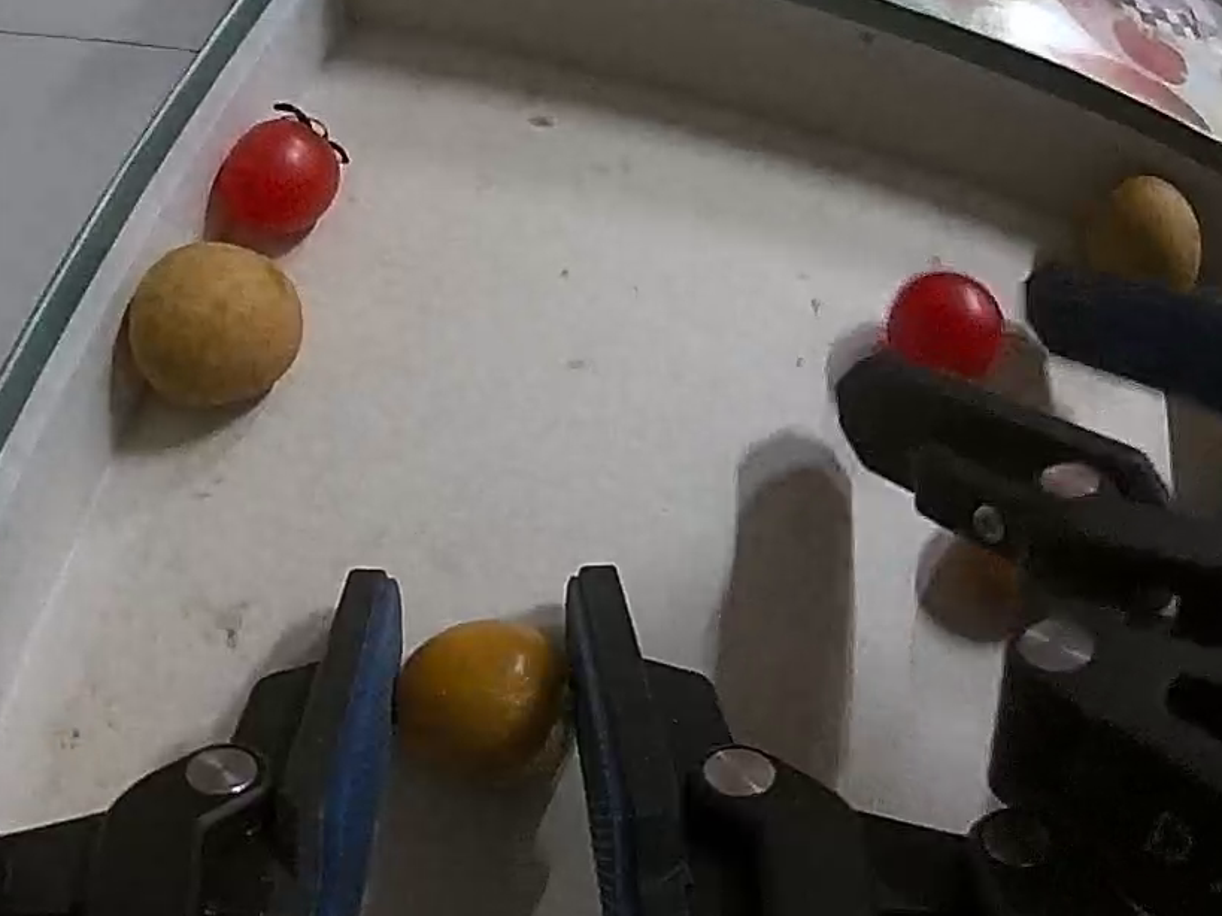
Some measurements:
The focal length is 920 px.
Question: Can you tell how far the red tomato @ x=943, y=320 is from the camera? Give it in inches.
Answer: 5.3 inches

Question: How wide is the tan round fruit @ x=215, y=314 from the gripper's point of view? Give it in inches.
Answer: 1.0 inches

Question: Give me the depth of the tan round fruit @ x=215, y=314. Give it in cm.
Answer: 12.9 centimetres

